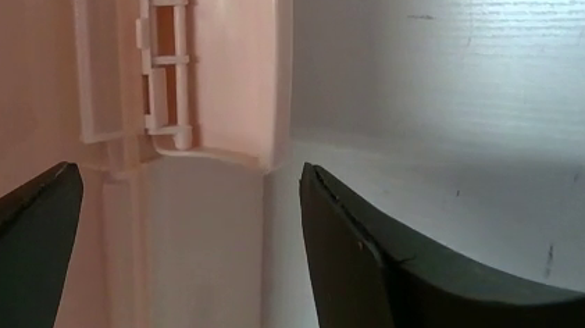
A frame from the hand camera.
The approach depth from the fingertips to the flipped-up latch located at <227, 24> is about 4.7 centimeters.
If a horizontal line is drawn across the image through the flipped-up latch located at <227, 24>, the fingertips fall below it.
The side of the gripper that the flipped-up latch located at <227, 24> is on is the right.
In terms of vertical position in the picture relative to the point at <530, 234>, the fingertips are further up.
